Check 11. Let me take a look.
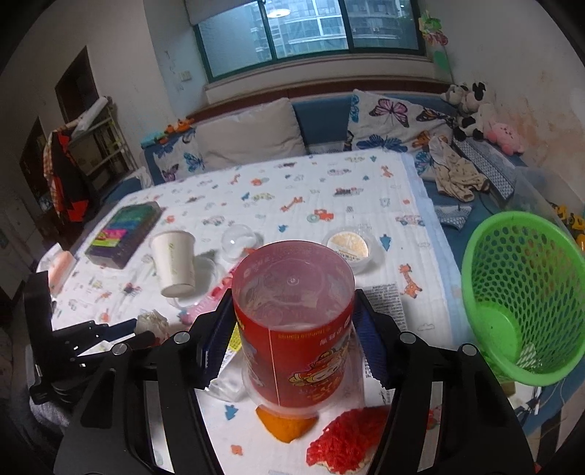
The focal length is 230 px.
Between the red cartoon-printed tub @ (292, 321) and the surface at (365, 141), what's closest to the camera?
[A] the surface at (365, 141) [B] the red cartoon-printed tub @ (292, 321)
B
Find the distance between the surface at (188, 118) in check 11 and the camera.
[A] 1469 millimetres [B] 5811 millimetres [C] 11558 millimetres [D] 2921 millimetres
A
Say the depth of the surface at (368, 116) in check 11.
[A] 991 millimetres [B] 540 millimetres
A
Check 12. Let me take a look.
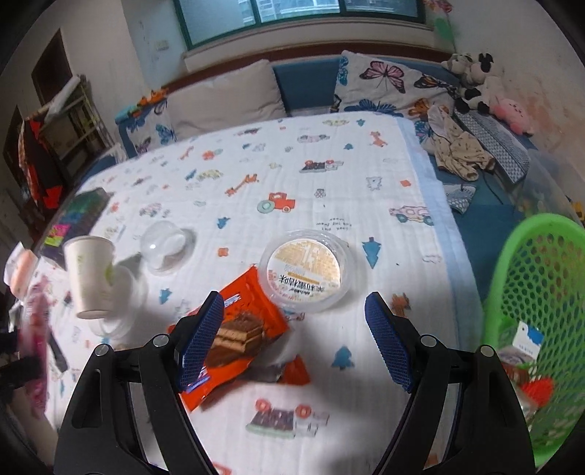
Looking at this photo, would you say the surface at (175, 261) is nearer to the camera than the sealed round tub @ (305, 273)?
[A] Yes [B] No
B
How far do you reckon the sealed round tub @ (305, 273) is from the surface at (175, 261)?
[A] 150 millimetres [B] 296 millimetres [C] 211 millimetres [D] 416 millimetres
A
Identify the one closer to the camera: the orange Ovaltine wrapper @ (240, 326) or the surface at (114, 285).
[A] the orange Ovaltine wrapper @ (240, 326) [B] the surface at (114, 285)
A
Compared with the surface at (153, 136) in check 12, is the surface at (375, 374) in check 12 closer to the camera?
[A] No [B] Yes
B
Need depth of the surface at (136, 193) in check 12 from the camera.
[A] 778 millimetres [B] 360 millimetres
B
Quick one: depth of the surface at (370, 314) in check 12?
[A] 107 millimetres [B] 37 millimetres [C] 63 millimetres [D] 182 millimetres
A
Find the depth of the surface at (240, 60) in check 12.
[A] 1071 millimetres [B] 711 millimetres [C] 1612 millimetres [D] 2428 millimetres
A
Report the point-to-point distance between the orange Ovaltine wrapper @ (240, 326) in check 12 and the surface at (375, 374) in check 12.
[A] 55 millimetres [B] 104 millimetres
B
